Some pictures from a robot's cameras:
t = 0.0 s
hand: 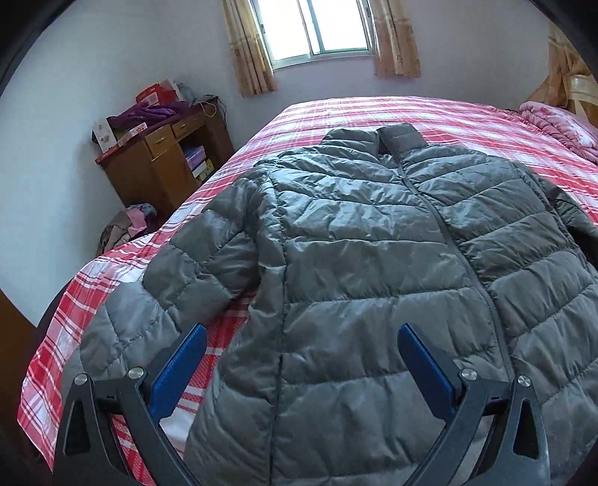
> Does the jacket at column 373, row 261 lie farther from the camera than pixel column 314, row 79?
no
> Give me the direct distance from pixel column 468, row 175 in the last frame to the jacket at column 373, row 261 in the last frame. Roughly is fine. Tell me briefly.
Best guess: 21 cm.
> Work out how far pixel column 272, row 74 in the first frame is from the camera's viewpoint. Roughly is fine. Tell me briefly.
It's 152 cm away.
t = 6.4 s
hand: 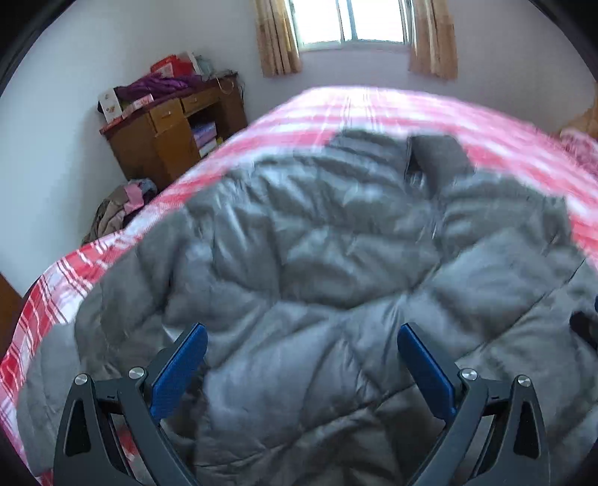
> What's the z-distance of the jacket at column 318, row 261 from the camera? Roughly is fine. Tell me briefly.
I'd say 13 cm.
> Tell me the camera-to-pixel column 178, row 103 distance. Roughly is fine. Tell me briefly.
Close to 107 cm.
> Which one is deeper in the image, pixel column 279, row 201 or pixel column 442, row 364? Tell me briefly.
I'd go with pixel column 279, row 201.
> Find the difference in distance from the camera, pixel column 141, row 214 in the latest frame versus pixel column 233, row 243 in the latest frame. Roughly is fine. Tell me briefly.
About 16 cm further away.
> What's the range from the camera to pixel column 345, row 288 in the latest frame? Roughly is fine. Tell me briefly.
12 cm from the camera.
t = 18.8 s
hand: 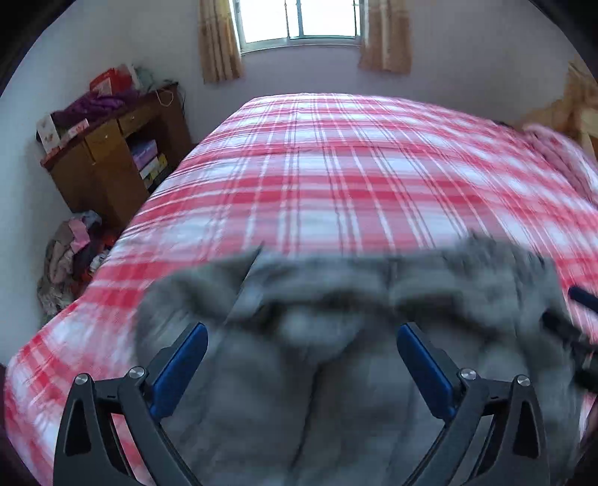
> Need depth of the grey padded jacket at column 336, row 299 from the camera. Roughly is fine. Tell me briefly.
I'd say 17 cm.
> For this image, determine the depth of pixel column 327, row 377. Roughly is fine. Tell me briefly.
13 cm or so.
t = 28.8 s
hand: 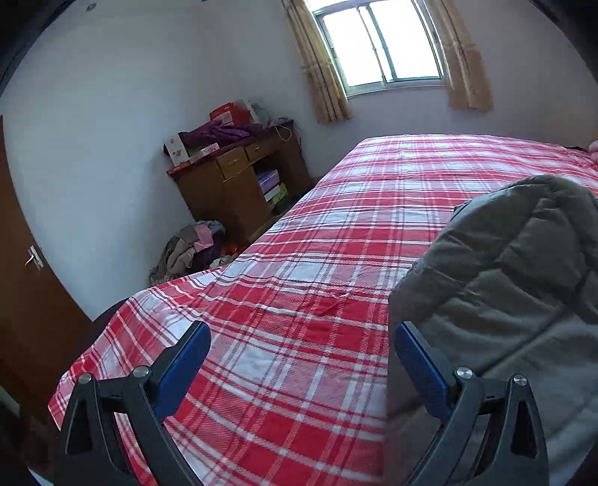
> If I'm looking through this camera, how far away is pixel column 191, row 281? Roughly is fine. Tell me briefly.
It's 49 cm away.
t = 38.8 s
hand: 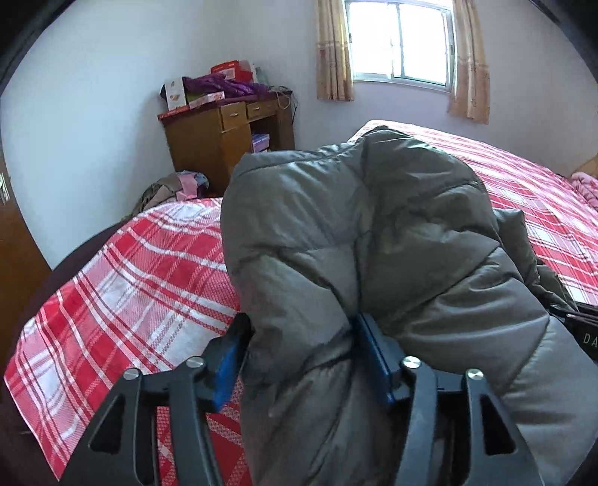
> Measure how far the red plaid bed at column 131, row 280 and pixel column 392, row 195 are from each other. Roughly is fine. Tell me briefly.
Around 28 cm.
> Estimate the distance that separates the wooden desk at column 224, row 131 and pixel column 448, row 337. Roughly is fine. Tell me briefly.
148 cm
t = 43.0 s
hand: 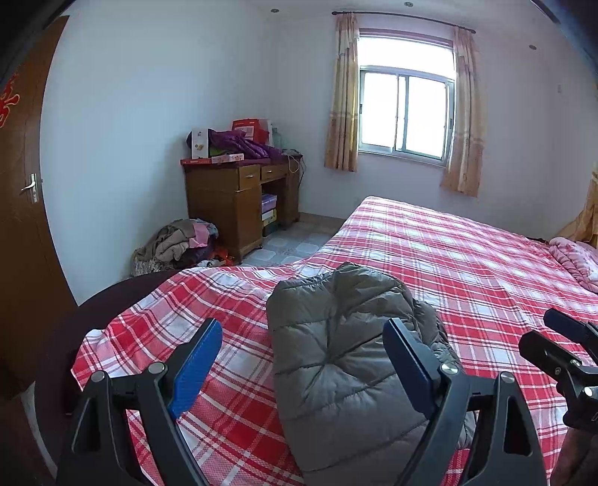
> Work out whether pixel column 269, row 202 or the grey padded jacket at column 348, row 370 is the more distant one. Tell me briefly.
I think pixel column 269, row 202.
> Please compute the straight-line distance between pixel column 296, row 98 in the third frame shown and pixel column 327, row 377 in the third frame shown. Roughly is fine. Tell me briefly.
Estimated: 97 cm.
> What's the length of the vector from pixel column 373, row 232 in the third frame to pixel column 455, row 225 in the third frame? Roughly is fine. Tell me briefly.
It's about 12 cm.
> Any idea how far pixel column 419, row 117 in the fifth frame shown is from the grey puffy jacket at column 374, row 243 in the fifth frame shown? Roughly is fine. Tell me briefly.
Around 215 cm.
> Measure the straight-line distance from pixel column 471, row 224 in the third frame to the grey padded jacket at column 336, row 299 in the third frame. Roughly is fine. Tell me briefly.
24 cm or so.
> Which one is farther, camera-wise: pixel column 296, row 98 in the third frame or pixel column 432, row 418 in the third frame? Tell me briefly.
That would be pixel column 296, row 98 in the third frame.
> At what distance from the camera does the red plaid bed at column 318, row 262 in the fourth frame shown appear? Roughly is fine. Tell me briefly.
Roughly 37 cm.
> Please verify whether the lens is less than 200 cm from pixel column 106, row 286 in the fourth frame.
yes
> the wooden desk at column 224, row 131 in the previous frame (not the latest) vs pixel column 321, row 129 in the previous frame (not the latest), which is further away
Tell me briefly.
Probably pixel column 321, row 129 in the previous frame (not the latest).
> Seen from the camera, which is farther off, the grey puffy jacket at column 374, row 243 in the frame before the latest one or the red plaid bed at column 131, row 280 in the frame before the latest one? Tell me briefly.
My answer is the red plaid bed.
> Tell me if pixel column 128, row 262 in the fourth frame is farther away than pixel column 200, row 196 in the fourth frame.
no
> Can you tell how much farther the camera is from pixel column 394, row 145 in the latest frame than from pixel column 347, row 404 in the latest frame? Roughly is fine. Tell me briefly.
Around 179 cm deeper.
